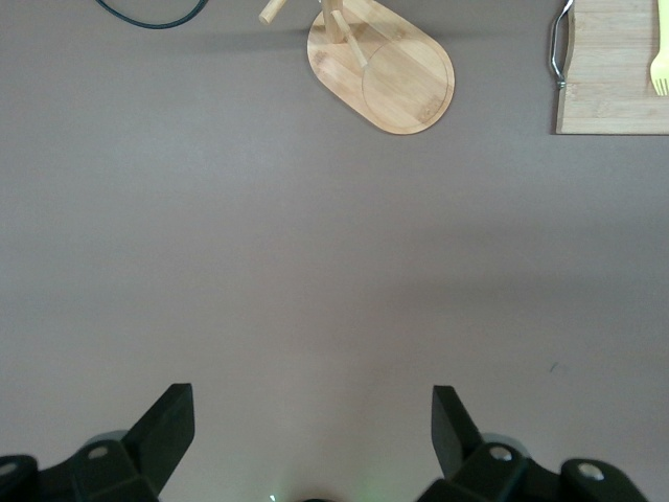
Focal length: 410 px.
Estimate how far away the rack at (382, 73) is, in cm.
56.7
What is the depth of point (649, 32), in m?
0.538
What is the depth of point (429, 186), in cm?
59.9
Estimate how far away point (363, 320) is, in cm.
63.9
